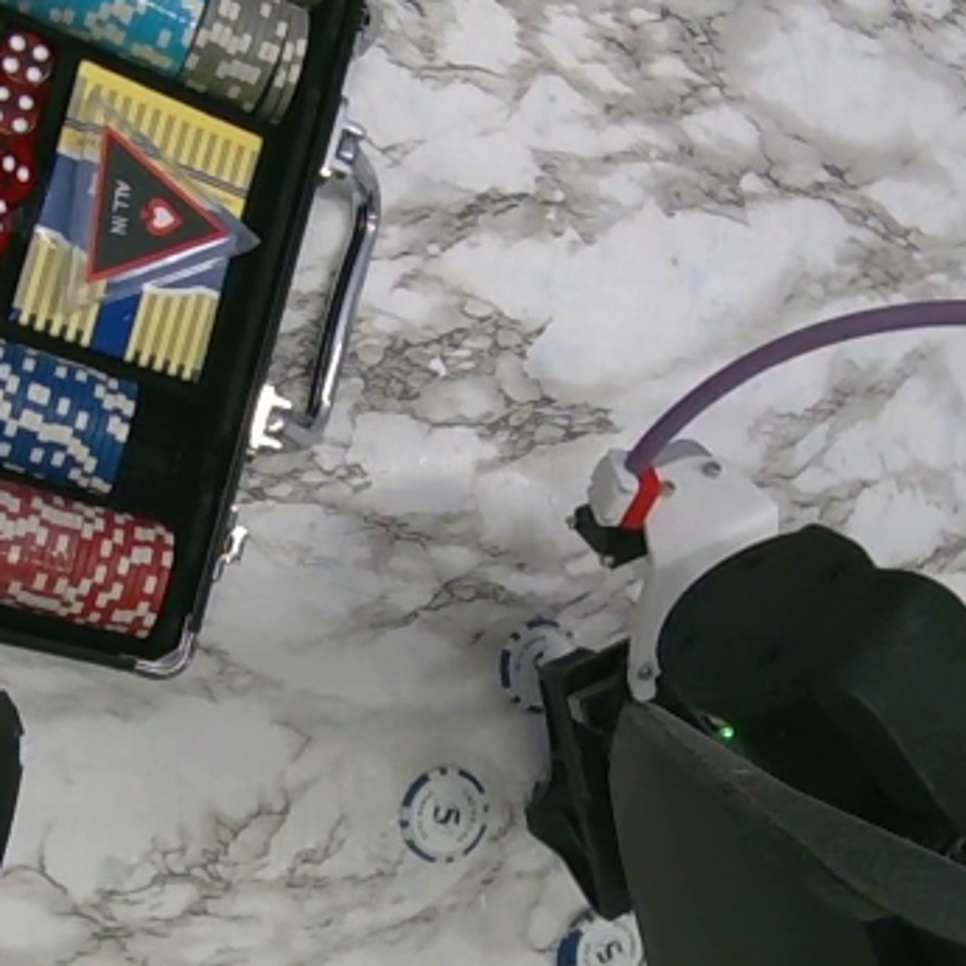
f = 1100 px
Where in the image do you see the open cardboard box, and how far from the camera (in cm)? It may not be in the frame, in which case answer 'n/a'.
n/a
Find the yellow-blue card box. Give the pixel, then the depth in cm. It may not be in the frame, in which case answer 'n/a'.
(119,320), 37.0cm
